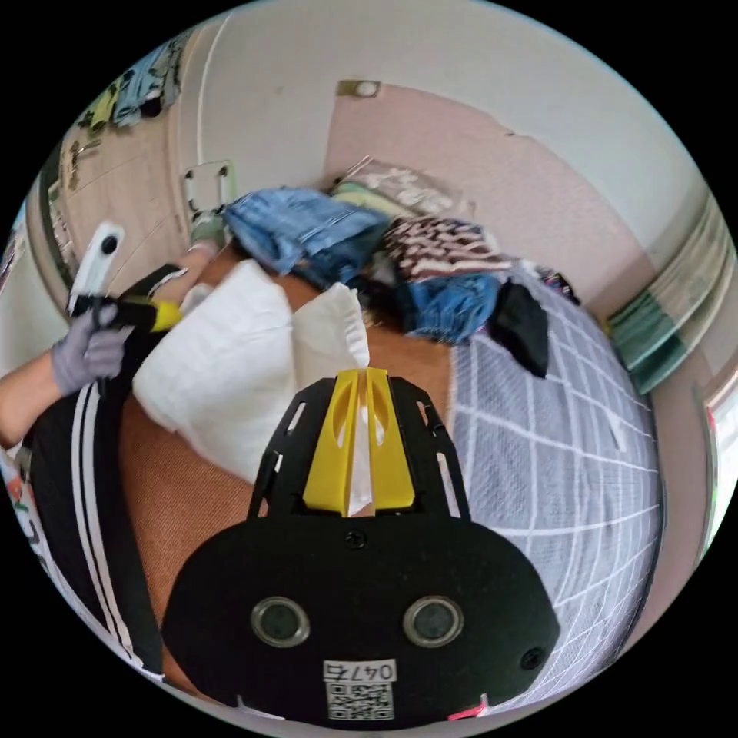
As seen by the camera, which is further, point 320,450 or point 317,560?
point 320,450

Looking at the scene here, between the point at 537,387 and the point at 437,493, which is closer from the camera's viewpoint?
the point at 437,493

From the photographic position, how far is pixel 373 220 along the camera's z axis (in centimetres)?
47.0

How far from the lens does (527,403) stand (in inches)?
15.99

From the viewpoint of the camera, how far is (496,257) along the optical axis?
363mm

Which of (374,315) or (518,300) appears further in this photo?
(518,300)

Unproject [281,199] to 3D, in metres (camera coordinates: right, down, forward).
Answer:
(-0.221, -0.427, 0.400)

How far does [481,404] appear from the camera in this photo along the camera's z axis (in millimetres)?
374

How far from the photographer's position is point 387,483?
0.211 feet

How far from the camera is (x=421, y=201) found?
1.745 ft

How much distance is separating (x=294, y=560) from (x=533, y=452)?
48.5 centimetres

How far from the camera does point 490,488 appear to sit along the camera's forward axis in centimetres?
30.2

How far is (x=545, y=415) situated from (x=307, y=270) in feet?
2.07

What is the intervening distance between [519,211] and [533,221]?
0.309ft

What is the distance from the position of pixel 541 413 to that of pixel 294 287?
24.50 inches

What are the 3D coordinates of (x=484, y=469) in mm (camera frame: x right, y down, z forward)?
(192, 162, 316)

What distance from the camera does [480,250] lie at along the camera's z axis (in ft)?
1.21

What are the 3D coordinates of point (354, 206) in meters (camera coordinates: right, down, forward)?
(-0.047, -0.465, 0.495)

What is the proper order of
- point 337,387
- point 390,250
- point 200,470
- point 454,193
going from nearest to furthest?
point 337,387 → point 200,470 → point 390,250 → point 454,193

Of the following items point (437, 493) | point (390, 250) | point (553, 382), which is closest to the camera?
point (437, 493)

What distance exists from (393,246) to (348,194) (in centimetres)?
36.7

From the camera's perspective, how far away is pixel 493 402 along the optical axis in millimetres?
383

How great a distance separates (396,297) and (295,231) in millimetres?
246
